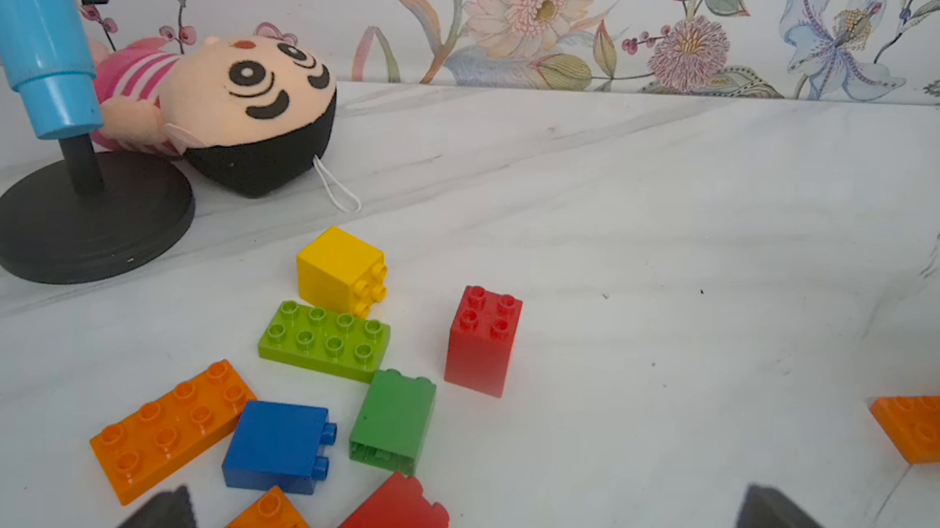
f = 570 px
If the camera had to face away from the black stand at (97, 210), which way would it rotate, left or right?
right

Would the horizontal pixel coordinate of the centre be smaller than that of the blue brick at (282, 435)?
no

